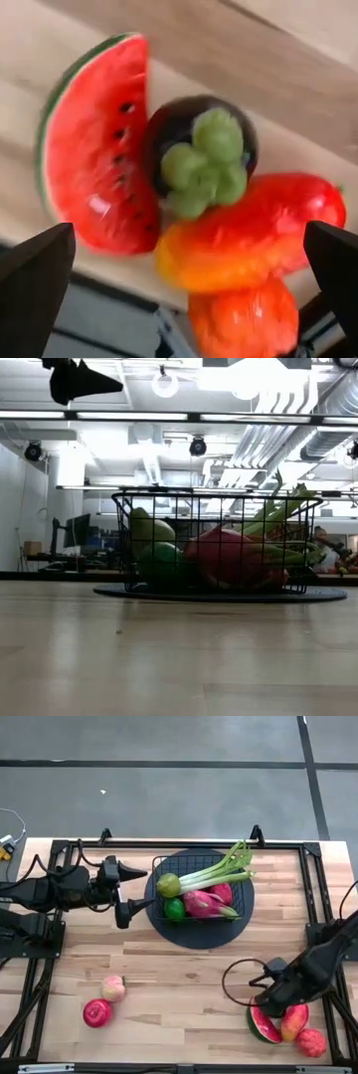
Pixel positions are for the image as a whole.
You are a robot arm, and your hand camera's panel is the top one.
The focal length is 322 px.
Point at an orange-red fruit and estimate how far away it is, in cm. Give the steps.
Position in the image: (243, 318)
Edge pixels: (194, 335), (296, 310)
Apparent span = sqrt((296 - 194)^2 + (335 - 310)^2) = 105 px
Actual span: about 7.2 cm
Distance from the camera = focal length * actual span / apparent span = 322 * 7.2 / 105 = 22.1 cm
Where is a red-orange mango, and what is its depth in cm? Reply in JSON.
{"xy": [258, 234], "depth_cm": 16.6}
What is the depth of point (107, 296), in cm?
29.5
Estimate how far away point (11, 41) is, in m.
0.180
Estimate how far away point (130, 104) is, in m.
0.174
